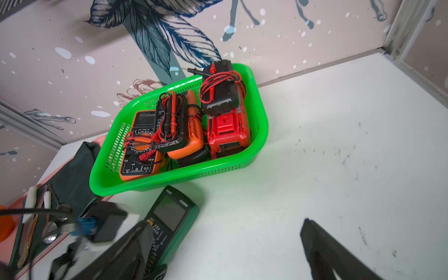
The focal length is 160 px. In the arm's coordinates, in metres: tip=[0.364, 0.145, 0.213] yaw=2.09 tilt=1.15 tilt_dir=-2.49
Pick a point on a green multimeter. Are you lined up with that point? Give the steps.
Green multimeter: pixel (171, 216)
Spot straight below the gripper: (261, 255)
Gap right in the picture ≈ -0.143 m
Gap up in the picture ≈ 0.050 m
Picture right, in the arm's axes = (cos(yaw), sin(yaw)) = (cos(2.09), sin(2.09)) = (-0.496, 0.868)
Picture up, in the arm's axes = (-sin(yaw), cos(yaw)) = (-0.868, -0.496)
Move = gap right · picture right + gap up · picture up = -0.143 · (-0.496, 0.868) + 0.050 · (-0.868, -0.496) = (0.028, -0.149) m
Goal = tip + move = (0.364, 0.145) + (0.028, -0.149) = (0.392, -0.004) m
Length of the move = √(0.028² + (-0.149)²) = 0.152 m
Lined up (within 0.02 m)? 0.152 ≥ 0.02, so no
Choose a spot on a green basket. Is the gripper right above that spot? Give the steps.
Green basket: pixel (108, 164)
Spot straight below the gripper: (261, 255)
Gap right in the picture ≈ -0.311 m
Gap up in the picture ≈ 0.153 m
Picture right, in the arm's axes = (cos(yaw), sin(yaw)) = (cos(2.09), sin(2.09)) = (-0.496, 0.868)
Picture up, in the arm's axes = (-sin(yaw), cos(yaw)) = (-0.868, -0.496)
Move = gap right · picture right + gap up · picture up = -0.311 · (-0.496, 0.868) + 0.153 · (-0.868, -0.496) = (0.021, -0.346) m
Goal = tip + move = (0.364, 0.145) + (0.021, -0.346) = (0.385, -0.201) m
Length of the move = √(0.021² + (-0.346)²) = 0.347 m
Lined up (within 0.02 m)? 0.347 ≥ 0.02, so no
